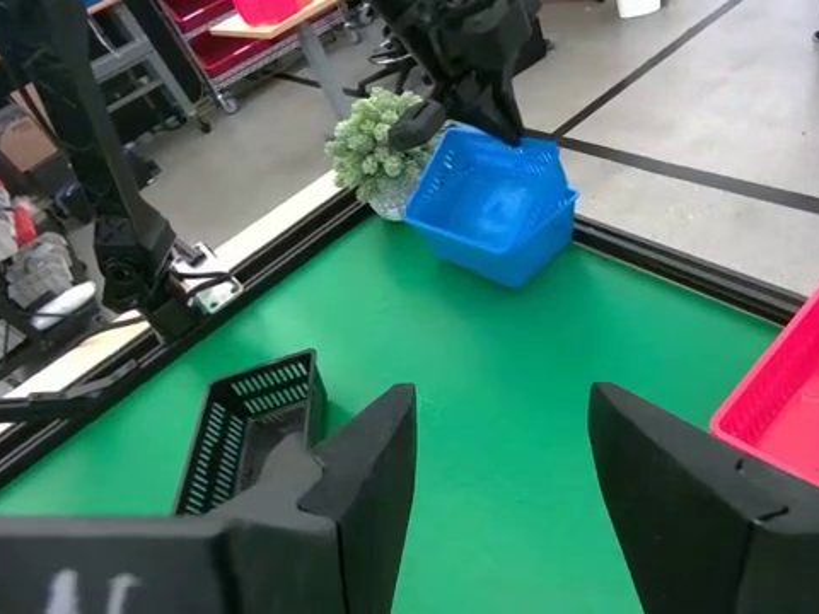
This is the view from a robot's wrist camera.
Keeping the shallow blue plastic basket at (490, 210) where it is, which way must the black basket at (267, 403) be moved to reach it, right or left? right
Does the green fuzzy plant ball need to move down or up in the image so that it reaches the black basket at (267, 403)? down
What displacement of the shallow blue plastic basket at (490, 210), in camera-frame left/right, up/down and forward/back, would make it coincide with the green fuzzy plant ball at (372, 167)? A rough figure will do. 0.13 meters to the left, then 0.05 meters up, then 0.01 meters forward
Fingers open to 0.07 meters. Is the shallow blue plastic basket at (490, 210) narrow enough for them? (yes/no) no
